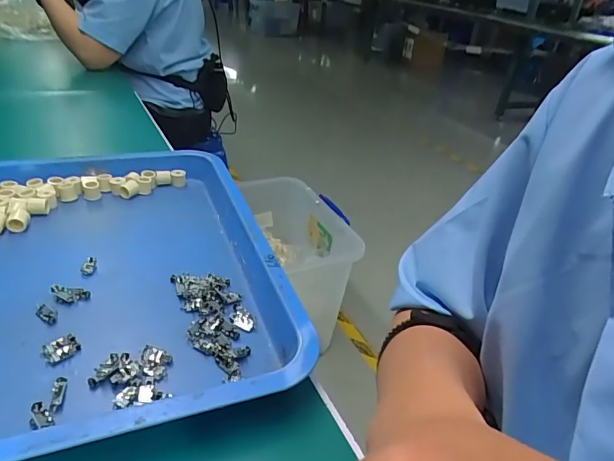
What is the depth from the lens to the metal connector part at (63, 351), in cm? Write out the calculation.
Opposite edges: (44, 358), (77, 340)
Actual span parallel to the image plane ≈ 3.0 cm
Span in the image = √((77 − 44)² + (358 − 340)²) = 38 px
Focal length ≈ 450 px
Depth = focal length × actual span ÷ span in the image = 450 × 3.0 ÷ 38 = 35.5 cm
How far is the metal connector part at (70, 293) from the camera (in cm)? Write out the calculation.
Opposite edges: (50, 291), (90, 297)
Actual span parallel to the image plane ≈ 3.6 cm
Span in the image = √((90 − 50)² + (297 − 291)²) = 40 px
Depth = focal length × actual span ÷ span in the image = 450 × 3.6 ÷ 40 = 40.5 cm
